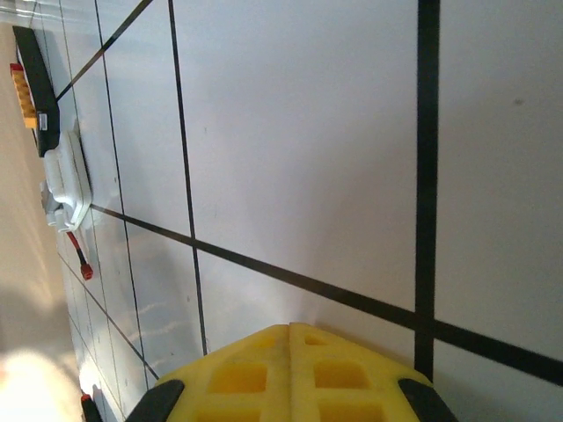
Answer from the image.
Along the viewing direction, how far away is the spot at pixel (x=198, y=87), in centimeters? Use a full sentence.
From the lens, the spot at pixel (x=198, y=87) is about 12.1cm away.

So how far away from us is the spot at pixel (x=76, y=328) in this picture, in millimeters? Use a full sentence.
The camera is separated from the spot at pixel (x=76, y=328) by 511mm.

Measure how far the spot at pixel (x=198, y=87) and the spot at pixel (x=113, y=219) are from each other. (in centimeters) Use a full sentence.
In the real scene, the spot at pixel (x=198, y=87) and the spot at pixel (x=113, y=219) are separated by 15.5cm, point to point.

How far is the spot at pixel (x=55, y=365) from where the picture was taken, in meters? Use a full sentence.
The camera is separated from the spot at pixel (x=55, y=365) by 0.619m.

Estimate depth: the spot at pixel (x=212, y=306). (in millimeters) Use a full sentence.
The z-distance from the camera to the spot at pixel (x=212, y=306) is 139mm.

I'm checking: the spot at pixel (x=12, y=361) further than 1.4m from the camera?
no

